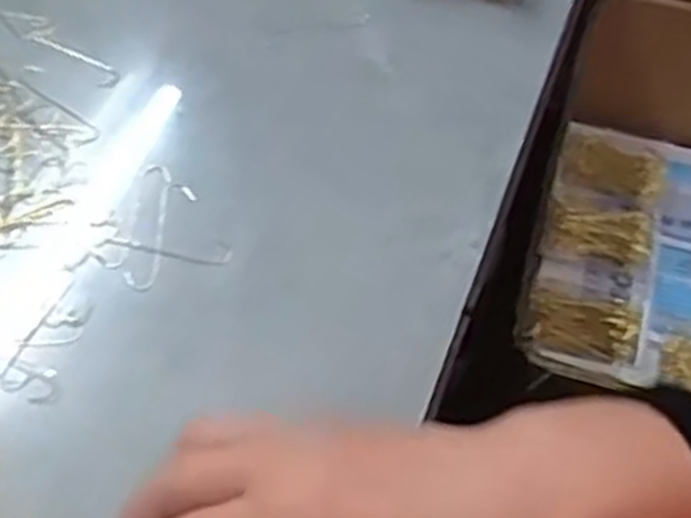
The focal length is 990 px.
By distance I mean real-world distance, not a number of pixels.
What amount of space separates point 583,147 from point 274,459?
0.537 metres

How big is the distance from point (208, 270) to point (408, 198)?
0.357 ft

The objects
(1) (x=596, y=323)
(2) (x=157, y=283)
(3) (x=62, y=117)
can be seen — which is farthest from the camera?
(1) (x=596, y=323)

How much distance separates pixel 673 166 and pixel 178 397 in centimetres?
51.8

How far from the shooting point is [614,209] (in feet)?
2.493

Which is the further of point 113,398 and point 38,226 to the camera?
point 38,226

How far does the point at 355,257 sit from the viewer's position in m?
0.468

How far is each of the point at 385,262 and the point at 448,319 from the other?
0.040 meters

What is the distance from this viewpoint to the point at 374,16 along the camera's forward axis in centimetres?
57.1

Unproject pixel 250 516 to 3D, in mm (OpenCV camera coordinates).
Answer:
(-29, 79, 306)

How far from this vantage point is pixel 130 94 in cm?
50.9

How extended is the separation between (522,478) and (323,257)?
0.173 m

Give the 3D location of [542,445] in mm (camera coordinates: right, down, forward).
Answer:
(65, 62, 338)

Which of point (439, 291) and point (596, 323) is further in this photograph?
point (596, 323)

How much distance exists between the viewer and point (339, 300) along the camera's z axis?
1.501 ft

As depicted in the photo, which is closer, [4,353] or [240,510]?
[240,510]

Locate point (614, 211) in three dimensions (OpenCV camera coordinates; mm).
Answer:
(201, -36, 757)

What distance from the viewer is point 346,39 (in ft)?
1.834

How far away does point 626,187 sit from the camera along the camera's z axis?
780 mm

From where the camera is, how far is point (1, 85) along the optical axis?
1.659 ft

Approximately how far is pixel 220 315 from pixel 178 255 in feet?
0.121

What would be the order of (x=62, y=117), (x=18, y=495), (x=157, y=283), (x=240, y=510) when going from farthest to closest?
(x=62, y=117) > (x=157, y=283) > (x=18, y=495) > (x=240, y=510)

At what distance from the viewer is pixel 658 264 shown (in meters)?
0.740
